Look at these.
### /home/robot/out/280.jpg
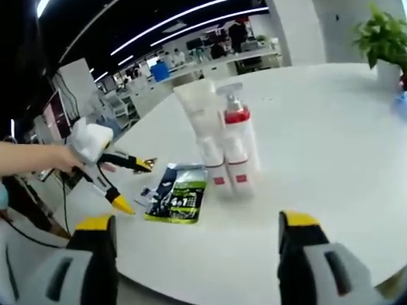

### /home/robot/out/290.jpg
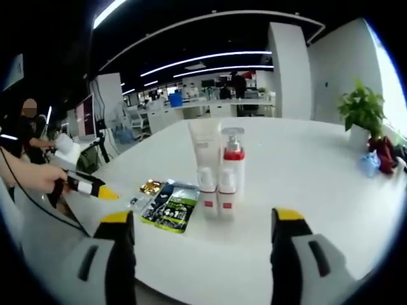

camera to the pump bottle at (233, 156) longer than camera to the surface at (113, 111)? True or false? False
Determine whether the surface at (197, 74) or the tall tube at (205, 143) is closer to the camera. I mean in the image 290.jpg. The tall tube at (205, 143)
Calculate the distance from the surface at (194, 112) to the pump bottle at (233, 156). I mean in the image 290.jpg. 12 ft
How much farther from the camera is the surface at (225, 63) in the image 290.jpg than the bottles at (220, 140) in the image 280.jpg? 14 ft
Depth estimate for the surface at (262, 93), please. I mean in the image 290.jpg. 13 ft
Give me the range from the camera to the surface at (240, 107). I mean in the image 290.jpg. 10 ft
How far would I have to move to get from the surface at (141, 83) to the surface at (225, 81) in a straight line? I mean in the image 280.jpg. 8 ft
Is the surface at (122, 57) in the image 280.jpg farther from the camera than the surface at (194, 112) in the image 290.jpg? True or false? True
